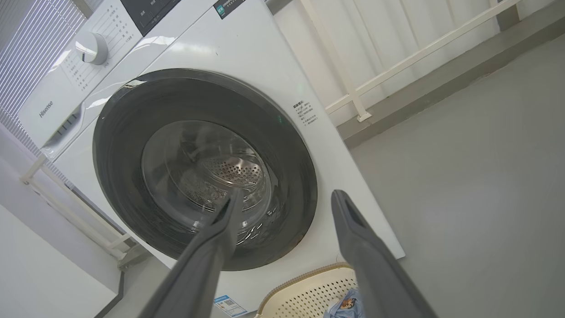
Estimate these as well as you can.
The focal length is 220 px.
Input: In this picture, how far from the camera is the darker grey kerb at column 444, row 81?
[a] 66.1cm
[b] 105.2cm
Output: b
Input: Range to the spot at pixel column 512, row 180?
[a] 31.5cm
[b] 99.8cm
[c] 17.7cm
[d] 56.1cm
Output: d
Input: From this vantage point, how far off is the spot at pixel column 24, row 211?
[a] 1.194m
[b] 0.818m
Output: a
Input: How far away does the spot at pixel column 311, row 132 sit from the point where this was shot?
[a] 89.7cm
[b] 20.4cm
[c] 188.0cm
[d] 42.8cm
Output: d
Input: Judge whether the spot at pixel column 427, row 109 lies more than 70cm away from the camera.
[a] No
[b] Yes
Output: b
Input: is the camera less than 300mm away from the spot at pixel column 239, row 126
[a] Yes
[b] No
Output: b
